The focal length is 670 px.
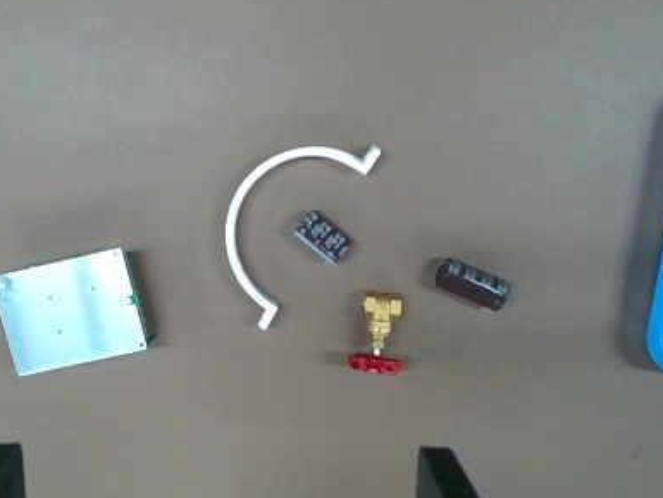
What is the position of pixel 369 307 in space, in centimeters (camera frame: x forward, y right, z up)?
(63.0, 3.4, -5.4)

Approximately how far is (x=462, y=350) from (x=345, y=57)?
0.989 ft

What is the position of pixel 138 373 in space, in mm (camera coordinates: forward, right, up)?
(651, -192, -123)

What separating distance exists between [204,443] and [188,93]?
1.133 feet

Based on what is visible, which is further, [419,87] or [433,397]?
[433,397]

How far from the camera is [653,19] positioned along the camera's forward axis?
629mm

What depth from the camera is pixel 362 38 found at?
0.62 m

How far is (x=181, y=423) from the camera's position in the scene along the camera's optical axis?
661 millimetres

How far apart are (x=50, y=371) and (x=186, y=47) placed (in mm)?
346

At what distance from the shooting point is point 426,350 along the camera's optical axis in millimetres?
664

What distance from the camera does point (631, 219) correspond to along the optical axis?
2.151 ft

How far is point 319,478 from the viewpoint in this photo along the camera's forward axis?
67.8 centimetres

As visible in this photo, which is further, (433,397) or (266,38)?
(433,397)

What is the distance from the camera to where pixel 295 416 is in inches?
26.25

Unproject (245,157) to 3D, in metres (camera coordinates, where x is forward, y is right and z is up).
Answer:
(0.626, -0.082, 0.087)

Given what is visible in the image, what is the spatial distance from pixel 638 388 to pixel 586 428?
0.06 m

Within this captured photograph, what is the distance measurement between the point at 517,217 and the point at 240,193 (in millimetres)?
262

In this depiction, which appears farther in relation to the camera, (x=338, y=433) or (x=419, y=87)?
(x=338, y=433)

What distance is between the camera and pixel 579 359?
2.209ft

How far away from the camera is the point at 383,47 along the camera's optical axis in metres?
0.62

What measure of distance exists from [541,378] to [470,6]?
14.16 inches
